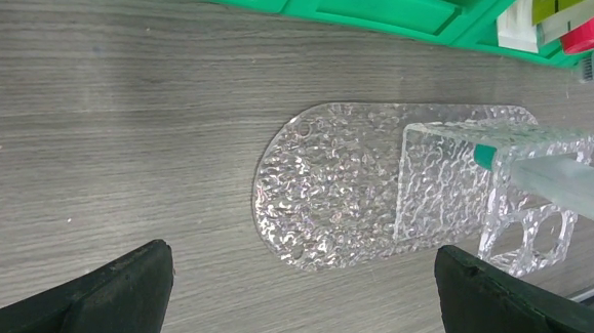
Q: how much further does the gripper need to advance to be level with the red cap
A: Around 18.5 centimetres.
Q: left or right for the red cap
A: Right.
